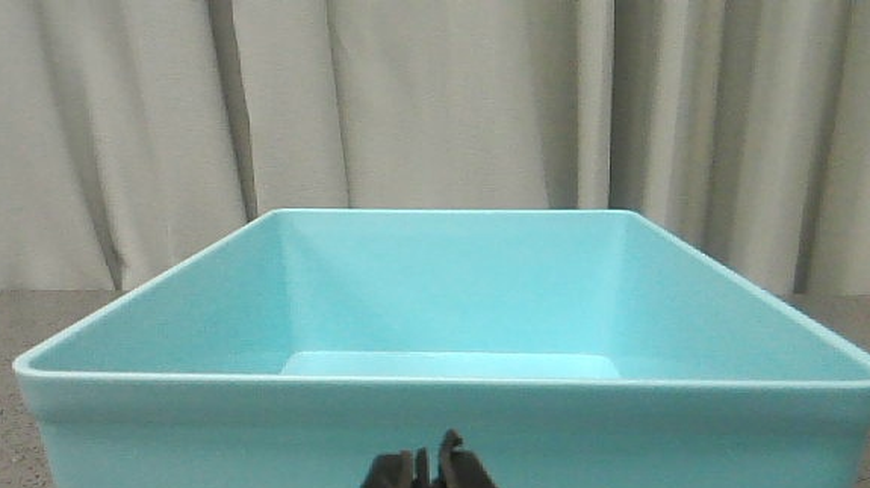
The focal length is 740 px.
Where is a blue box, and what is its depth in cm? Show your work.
Position in the image: (669, 422)
Endpoints: (39, 425), (860, 449)
Span in the image = √((860 - 39)² + (449 - 425)²) = 821 px
Actual span ≈ 21.9 cm
Depth = focal length × actual span / span in the image = 740 × 21.9 / 821 = 19.7 cm
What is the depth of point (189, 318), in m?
0.33
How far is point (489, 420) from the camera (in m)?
0.20
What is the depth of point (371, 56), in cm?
64.4
